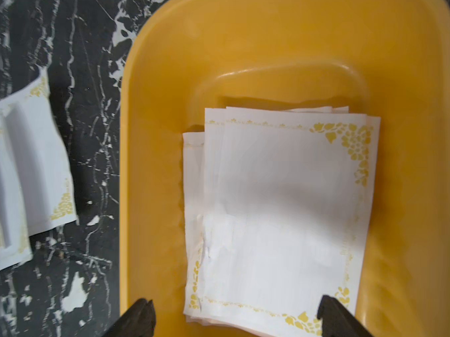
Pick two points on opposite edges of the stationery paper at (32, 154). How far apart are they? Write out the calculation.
True size ≈ 14.4 cm
Opposite edges: (17, 92), (51, 228)
Size in the image = √((51 - 17)² + (228 - 92)²) = 140 px
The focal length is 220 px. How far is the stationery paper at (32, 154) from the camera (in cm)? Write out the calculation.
Distance = focal length · true size / size in the image = 220 · 14.4 / 140 = 22.6 cm
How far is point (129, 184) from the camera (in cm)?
12.6
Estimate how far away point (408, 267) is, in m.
0.121
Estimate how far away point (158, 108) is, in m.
0.145
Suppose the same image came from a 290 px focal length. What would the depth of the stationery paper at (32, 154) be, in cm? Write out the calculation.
Distance = focal length · true size / size in the image = 290 · 14.4 / 140 = 29.8 cm
